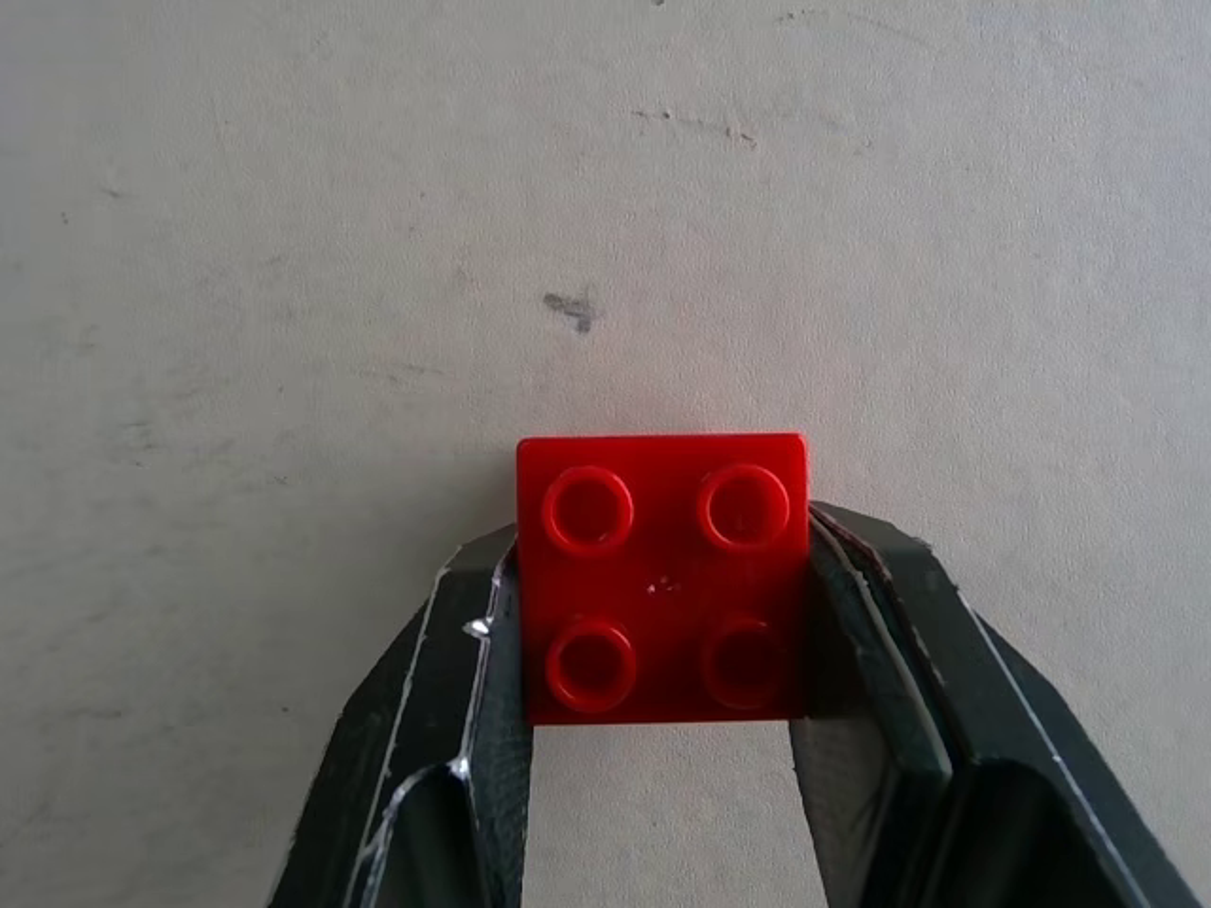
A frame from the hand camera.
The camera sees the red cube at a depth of 0.08 metres.
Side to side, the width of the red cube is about 0.03 metres.
